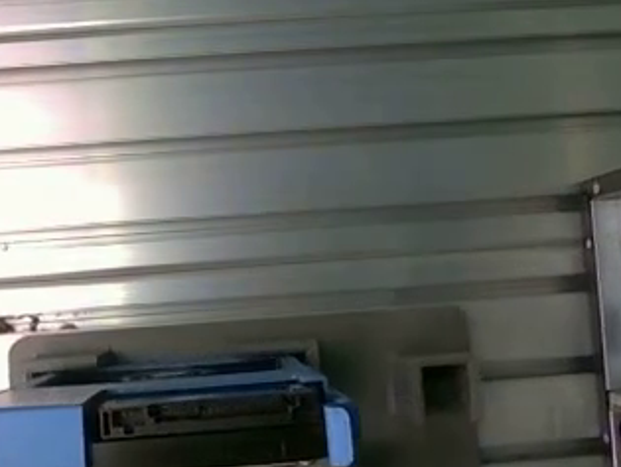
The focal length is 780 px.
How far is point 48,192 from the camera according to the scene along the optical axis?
0.367 metres

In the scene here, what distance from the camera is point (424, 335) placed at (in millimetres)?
377

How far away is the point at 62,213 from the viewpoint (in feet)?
1.204

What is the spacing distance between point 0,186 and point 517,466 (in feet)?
0.930

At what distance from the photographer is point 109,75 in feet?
1.229

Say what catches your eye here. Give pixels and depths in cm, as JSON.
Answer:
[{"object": "ribbed aluminium table", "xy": [304, 10], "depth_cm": 38.8}, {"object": "pale grey fixture plate", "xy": [422, 446], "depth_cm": 37.3}]

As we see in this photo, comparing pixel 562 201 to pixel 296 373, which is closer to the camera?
pixel 296 373

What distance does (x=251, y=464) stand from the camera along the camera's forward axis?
8.49 inches

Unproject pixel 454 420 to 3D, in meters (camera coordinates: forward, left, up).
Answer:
(0.375, -0.068, -0.089)

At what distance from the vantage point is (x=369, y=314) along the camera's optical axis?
0.374 m

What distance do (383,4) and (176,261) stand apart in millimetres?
162

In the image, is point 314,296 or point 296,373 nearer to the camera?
point 296,373

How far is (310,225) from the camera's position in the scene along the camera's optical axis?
380 mm

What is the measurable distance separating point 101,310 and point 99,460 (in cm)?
16.3

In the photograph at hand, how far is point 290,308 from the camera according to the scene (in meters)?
0.376

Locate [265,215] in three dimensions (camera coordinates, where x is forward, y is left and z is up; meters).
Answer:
(0.378, 0.022, 0.008)

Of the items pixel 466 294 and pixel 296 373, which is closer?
pixel 296 373

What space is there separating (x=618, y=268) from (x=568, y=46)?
0.372 ft
